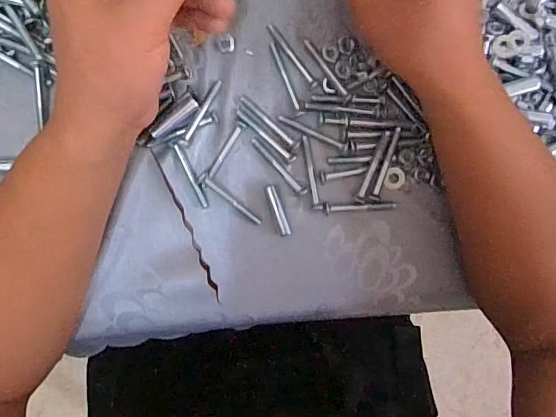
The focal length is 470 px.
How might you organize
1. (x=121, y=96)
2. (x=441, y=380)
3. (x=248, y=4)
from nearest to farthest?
(x=121, y=96) → (x=248, y=4) → (x=441, y=380)

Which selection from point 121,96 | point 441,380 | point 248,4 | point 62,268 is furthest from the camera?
point 441,380

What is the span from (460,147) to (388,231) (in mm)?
88

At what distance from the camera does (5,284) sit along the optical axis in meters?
0.28

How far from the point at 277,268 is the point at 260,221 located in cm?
4.0

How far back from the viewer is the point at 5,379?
292 millimetres

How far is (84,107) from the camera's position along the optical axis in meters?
0.25

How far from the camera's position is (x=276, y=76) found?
1.153 feet

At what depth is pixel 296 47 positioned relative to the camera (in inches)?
13.78

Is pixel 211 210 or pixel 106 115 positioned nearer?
pixel 106 115

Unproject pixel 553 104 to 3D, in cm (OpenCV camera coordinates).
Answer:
(21.0, -7.9, 36.2)

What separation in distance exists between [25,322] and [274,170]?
193mm

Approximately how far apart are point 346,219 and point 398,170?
0.06 m

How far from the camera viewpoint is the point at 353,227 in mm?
365

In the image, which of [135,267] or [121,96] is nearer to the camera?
[121,96]

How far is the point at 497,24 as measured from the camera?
1.169 ft

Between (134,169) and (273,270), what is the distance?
128 millimetres

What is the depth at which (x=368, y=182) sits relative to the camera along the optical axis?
35.3 cm

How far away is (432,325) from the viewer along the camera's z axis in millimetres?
1185

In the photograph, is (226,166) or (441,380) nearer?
(226,166)

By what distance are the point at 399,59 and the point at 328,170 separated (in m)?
0.10

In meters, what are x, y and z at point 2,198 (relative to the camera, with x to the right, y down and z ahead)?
(-0.161, -0.006, 0.278)

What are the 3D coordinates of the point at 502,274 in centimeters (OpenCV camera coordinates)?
(15.9, 4.6, 33.5)
